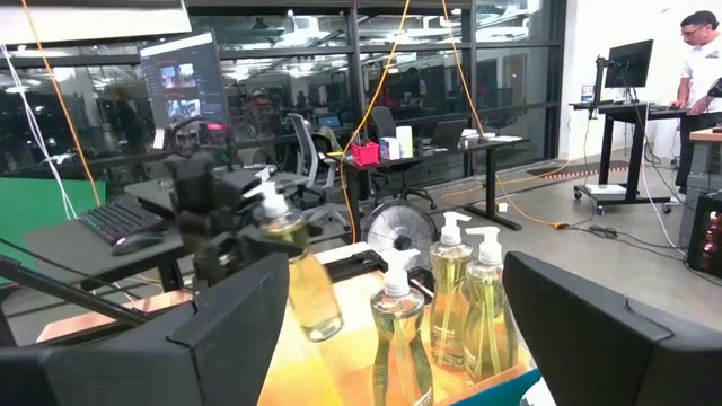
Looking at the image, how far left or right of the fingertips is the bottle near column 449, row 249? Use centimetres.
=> right 11.1
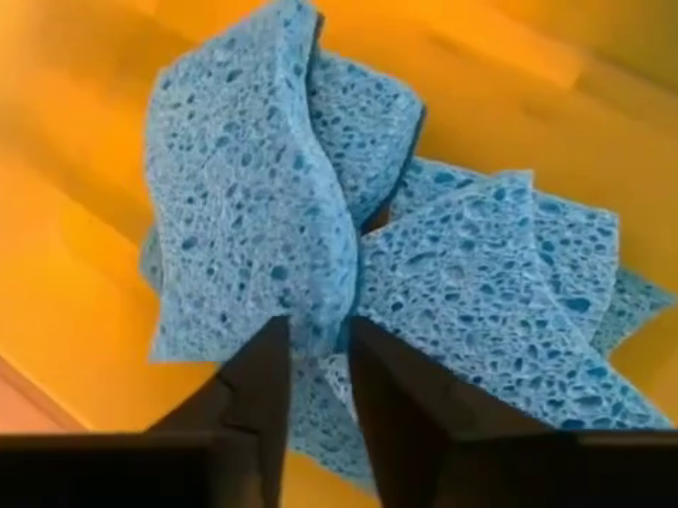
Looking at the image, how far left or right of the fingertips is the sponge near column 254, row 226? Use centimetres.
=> left 1.7
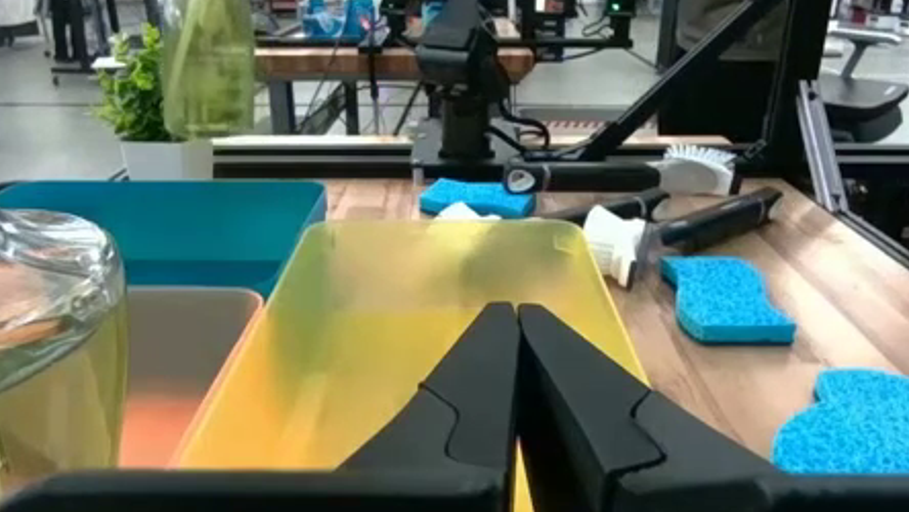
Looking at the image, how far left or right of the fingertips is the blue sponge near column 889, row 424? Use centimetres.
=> right 21.8
